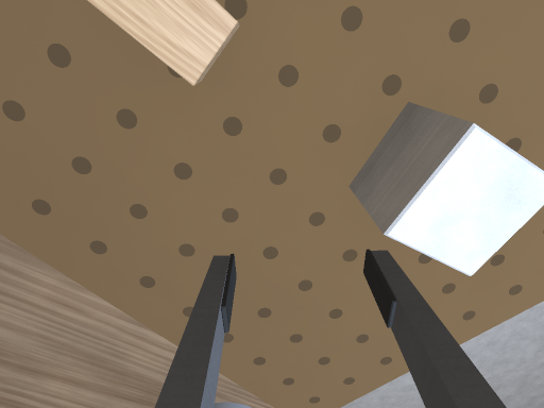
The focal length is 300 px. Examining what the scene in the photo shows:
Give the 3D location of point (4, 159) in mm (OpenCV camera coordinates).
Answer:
(-158, -26, 179)

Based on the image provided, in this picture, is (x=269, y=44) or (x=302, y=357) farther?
(x=302, y=357)

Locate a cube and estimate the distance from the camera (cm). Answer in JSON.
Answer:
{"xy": [447, 188], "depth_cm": 13.7}

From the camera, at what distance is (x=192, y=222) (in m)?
0.206

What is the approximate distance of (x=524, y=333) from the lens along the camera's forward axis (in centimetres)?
137.2

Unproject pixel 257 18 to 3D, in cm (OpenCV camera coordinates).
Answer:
(-0.7, -9.5, 15.5)

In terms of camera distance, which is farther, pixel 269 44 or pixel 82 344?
pixel 82 344

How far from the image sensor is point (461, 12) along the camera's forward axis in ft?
0.523

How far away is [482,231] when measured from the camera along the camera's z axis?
14.9 cm

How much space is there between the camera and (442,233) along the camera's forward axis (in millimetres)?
148

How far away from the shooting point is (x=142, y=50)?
158 millimetres

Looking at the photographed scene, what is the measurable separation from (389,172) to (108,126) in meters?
0.160

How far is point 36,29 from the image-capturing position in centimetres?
15.1

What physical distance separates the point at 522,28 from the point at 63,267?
0.321m

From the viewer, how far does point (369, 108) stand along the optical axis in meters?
0.179

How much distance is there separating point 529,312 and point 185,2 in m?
1.745

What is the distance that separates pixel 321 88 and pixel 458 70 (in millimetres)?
79
